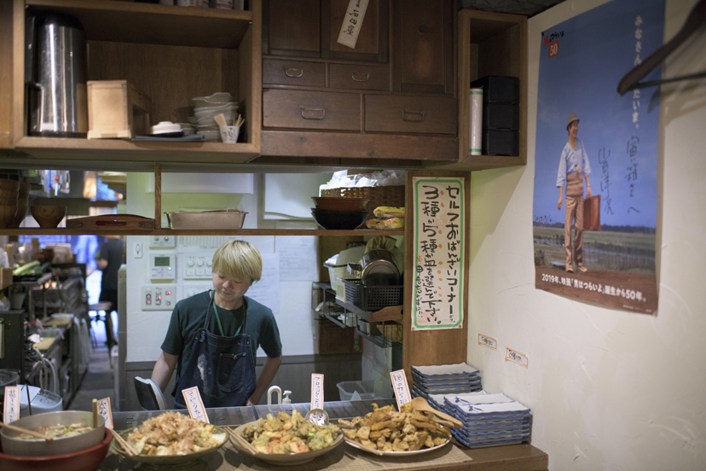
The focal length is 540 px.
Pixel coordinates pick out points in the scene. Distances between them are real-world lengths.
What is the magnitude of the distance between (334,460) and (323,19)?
5.33 feet

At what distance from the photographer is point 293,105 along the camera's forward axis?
1.98 m

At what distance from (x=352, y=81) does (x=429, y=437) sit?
1.37m

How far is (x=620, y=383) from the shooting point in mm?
1694

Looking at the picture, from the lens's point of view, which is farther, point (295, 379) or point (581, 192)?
point (295, 379)

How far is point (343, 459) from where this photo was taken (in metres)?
1.97

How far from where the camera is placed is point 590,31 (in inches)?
71.7

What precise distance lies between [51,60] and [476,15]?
60.6 inches

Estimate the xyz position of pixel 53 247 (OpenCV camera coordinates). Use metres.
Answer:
(-4.01, 0.15, 7.20)

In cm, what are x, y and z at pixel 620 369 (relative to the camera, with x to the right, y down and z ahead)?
(84, 42, 169)

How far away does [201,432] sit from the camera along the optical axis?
6.37 feet

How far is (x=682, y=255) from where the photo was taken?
1.49 meters

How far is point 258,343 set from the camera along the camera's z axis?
316 cm

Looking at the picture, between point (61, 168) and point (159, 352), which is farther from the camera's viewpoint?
point (159, 352)

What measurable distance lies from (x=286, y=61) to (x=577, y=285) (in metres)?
1.31

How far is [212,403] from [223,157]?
1.55 metres

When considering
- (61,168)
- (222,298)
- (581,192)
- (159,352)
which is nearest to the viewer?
(581,192)

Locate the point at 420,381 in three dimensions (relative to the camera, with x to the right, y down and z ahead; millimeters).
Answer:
(302, 651, 2398)

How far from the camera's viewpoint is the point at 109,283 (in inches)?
298

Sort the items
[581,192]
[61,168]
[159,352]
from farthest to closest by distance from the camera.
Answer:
[159,352] > [61,168] > [581,192]

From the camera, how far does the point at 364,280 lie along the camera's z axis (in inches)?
97.4

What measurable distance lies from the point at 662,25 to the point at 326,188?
5.47ft

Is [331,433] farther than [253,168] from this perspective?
No
